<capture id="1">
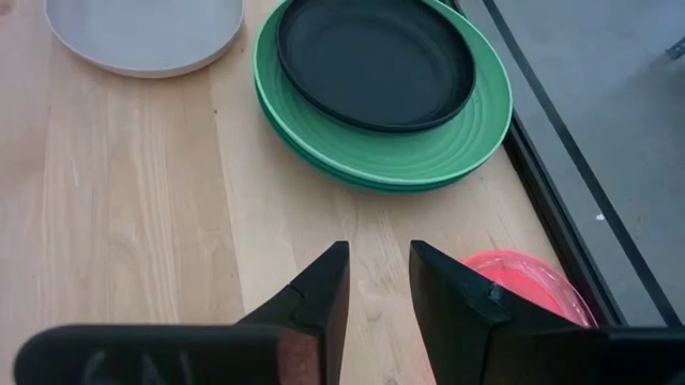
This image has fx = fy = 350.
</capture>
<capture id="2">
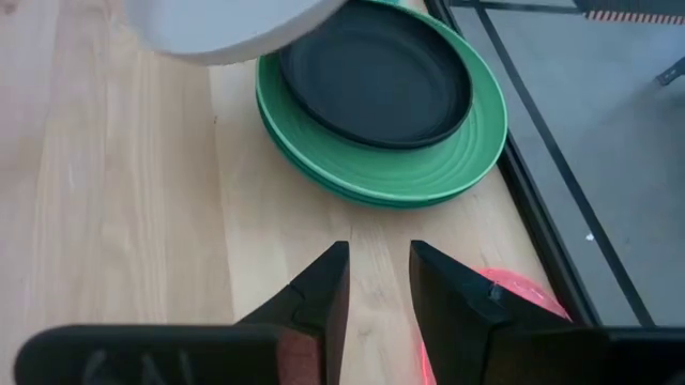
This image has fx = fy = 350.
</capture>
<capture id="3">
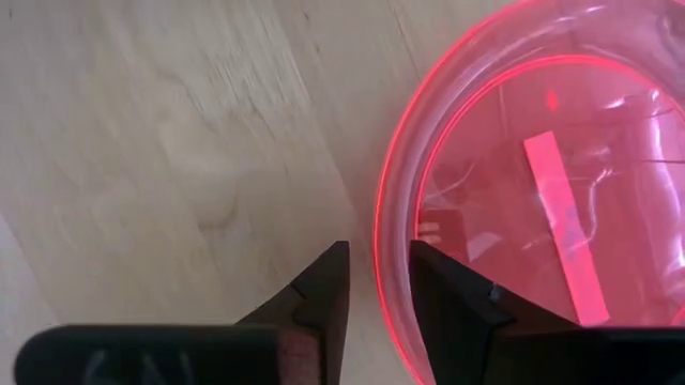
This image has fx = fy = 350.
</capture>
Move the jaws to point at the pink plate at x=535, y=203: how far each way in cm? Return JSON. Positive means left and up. {"left_cm": -6, "up_cm": 1}
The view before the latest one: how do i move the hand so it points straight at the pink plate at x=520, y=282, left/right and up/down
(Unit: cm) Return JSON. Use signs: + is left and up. {"left_cm": -16, "up_cm": -14}
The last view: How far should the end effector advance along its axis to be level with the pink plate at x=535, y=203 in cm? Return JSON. {"value_cm": 2}
